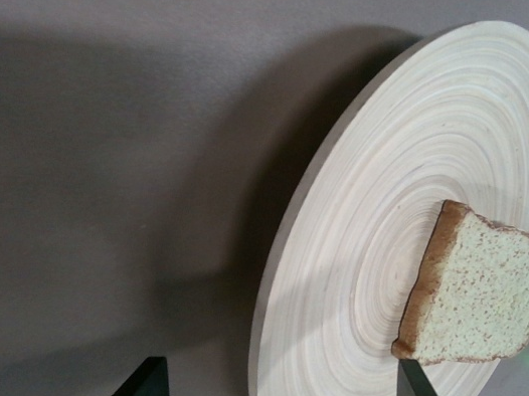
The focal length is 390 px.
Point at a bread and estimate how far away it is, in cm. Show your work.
Pixel: (480, 295)
Edges: (454, 361), (504, 225)
Size in the image = sqrt((504 - 454)^2 + (361 - 225)^2) = 145 px
Physical size ≈ 10.9 cm
Distance = focal length * physical size / size in the image = 390 * 10.9 / 145 = 29.3 cm
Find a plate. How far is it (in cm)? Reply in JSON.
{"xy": [385, 291], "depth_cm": 26.0}
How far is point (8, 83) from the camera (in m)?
0.115
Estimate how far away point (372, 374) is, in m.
0.271
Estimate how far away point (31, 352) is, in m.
0.141
